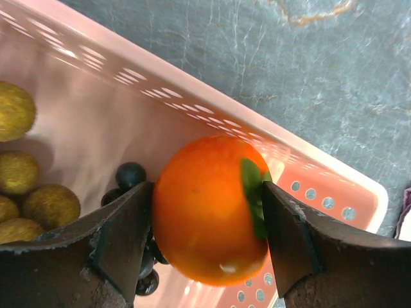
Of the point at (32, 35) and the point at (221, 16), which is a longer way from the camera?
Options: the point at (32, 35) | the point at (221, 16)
the point at (221, 16)

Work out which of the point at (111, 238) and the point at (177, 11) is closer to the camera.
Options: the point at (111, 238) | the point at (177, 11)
the point at (111, 238)

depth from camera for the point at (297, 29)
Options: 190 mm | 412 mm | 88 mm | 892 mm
190 mm

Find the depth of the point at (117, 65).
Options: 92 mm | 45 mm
92 mm

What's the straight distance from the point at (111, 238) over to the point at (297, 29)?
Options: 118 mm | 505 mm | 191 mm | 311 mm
191 mm

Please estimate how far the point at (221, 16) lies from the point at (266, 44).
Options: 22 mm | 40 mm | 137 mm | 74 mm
40 mm

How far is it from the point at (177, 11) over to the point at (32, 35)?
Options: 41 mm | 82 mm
82 mm

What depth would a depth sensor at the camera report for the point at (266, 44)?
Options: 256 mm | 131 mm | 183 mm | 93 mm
183 mm

